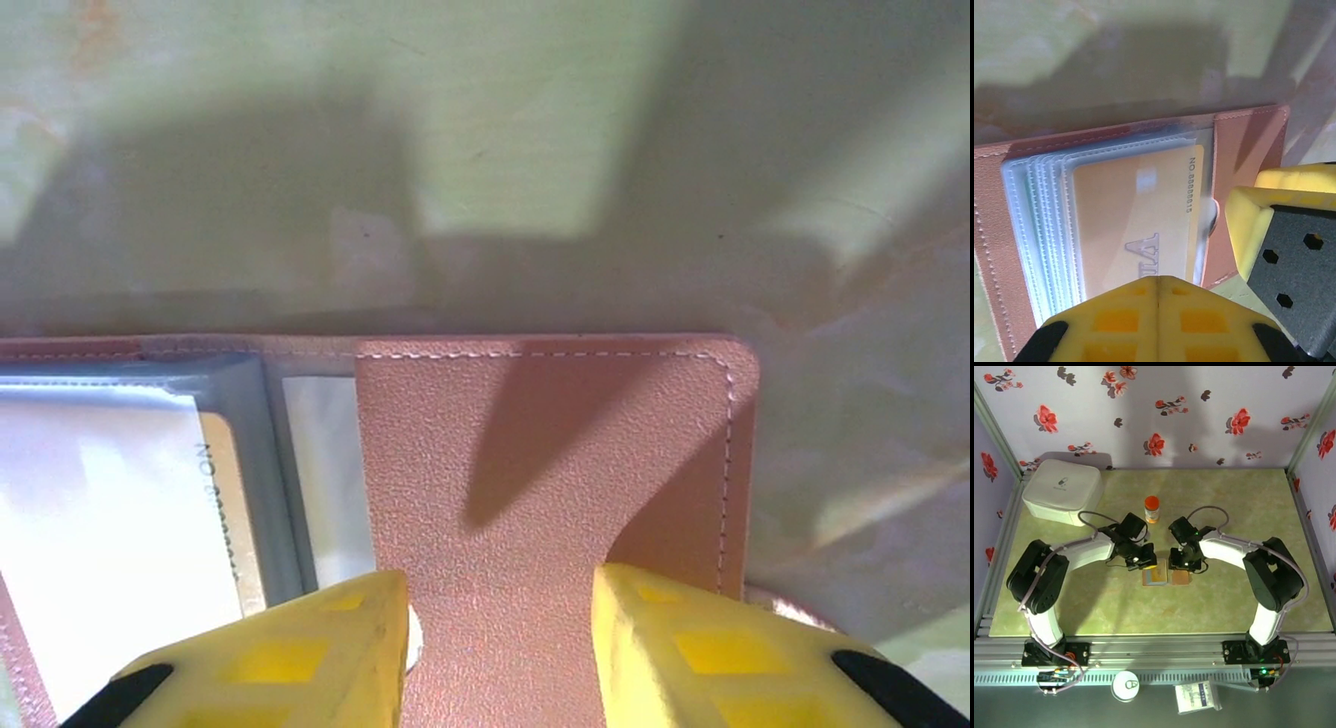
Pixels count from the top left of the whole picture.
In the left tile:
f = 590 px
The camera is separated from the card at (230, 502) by 95 mm.
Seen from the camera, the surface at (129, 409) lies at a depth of 94 mm.
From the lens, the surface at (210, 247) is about 99 mm away.
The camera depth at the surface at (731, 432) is 85 mm.
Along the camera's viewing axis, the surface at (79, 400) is 96 mm out.
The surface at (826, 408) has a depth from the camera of 82 mm.
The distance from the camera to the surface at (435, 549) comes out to 99 mm.
